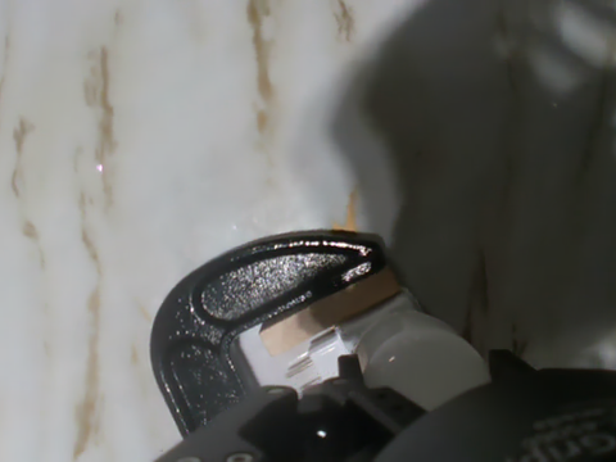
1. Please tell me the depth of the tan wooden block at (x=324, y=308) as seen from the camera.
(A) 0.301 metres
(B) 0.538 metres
(A) 0.301 metres
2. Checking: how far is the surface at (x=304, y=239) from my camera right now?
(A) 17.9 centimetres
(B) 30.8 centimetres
(B) 30.8 centimetres
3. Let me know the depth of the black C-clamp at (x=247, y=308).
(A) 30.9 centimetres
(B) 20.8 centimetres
(A) 30.9 centimetres
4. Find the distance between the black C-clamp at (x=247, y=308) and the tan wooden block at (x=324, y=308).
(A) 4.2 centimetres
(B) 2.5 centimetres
(A) 4.2 centimetres
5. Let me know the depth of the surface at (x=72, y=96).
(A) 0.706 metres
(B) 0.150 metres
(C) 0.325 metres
(C) 0.325 metres
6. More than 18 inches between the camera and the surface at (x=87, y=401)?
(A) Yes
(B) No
(B) No
